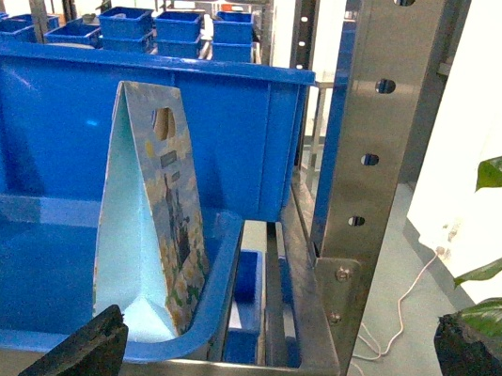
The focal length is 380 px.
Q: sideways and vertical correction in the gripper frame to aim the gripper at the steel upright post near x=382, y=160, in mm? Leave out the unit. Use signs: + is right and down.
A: [+85, +20]
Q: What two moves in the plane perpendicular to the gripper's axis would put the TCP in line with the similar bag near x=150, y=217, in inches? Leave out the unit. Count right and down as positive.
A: [-2.7, +1.5]
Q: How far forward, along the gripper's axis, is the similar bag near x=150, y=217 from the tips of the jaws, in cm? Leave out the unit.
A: 12.6
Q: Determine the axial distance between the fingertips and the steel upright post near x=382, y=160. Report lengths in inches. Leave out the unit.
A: 7.3
